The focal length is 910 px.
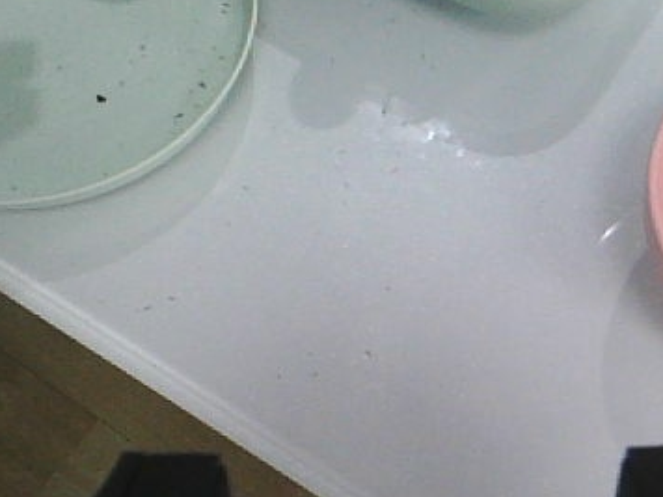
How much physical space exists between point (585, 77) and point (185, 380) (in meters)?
0.210

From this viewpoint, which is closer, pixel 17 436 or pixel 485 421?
pixel 485 421

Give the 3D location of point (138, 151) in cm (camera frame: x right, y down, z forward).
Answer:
(-7.6, -3.8, 37.3)

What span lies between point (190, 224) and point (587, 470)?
0.578 feet

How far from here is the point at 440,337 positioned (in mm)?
343

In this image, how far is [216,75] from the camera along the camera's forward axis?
388 millimetres

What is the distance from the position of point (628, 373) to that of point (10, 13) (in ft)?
0.966

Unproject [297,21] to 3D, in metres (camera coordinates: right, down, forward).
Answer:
(-0.015, -0.099, 0.404)

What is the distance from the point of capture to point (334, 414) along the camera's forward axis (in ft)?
1.088

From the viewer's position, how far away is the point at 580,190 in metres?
0.368

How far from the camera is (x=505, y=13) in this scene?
1.215 ft

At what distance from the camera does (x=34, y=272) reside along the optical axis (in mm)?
360

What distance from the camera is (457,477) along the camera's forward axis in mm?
321

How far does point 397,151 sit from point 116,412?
2.732 feet

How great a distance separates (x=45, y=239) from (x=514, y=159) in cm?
18.8

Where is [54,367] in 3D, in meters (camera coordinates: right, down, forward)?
(-0.335, 0.146, 1.149)

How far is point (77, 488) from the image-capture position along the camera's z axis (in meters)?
1.087

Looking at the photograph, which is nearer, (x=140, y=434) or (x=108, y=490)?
(x=108, y=490)

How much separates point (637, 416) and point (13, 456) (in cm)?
93.2

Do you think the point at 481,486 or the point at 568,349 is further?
the point at 568,349

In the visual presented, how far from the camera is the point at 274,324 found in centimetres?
34.6

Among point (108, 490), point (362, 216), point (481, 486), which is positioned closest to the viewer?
point (108, 490)

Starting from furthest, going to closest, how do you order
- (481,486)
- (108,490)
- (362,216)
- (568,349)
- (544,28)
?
(544,28)
(362,216)
(568,349)
(481,486)
(108,490)
